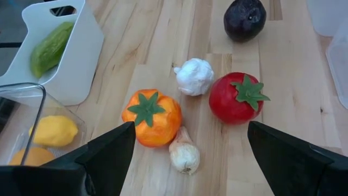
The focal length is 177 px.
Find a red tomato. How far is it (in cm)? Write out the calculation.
Pixel: (237, 98)
Endpoints: (211, 110), (262, 85)
Span in the image = √((262 − 211)² + (110 − 85)²) = 57 px
Real span ≈ 6.8 cm
Distance from the camera = focal length × real span / span in the image = 177 × 6.8 / 57 = 21.1 cm
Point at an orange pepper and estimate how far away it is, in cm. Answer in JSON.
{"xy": [152, 117], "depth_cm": 21.5}
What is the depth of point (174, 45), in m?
0.34
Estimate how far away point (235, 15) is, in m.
0.28
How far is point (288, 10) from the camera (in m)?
0.33
